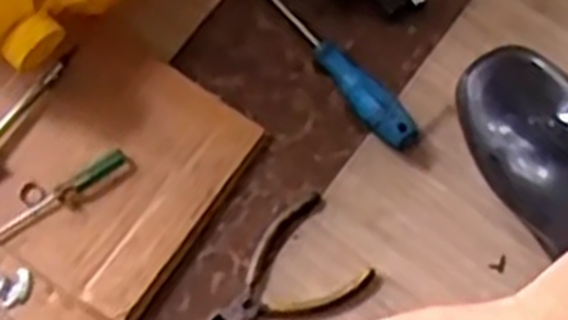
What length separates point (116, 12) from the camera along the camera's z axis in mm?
746

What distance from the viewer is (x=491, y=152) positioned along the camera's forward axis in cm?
71.0

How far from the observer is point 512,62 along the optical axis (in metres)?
0.73

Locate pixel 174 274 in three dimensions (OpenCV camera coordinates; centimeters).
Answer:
(-7.7, 8.1, 73.5)

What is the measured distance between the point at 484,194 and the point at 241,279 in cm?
18.4

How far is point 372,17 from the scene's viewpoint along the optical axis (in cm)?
75.9

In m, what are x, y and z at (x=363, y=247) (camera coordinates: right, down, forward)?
(0.057, 0.062, 0.734)

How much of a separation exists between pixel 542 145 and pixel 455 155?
7.5 cm

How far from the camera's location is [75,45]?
0.74 meters

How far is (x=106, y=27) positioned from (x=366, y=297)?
0.27 meters

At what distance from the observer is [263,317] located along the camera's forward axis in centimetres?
71.7

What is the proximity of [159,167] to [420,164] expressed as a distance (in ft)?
0.61

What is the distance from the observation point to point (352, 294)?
0.72m

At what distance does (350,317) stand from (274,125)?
14.9 centimetres

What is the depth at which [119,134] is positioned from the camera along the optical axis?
0.74 metres

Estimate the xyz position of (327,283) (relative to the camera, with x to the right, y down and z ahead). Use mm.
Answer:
(31, 86, 722)

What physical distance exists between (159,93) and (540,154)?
27.2 centimetres

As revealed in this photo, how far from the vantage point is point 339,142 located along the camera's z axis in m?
0.75
